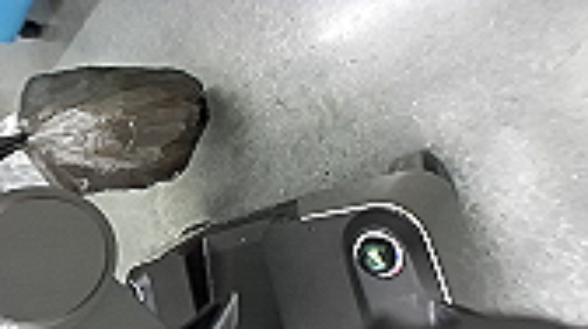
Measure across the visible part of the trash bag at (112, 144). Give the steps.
True size: about 23.7 cm
Opposite edges: (112, 68), (112, 187)
Apparent size = 187 - 68 = 119 px
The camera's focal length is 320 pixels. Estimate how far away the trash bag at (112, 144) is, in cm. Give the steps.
Distance = focal length * true size / apparent size = 320 * 23.7 / 119 = 63.7 cm
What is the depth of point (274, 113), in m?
0.73
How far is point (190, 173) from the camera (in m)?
0.92
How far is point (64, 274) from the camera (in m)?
0.25
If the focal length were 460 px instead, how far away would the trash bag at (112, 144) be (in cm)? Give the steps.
Distance = focal length * true size / apparent size = 460 * 23.7 / 119 = 91.6 cm
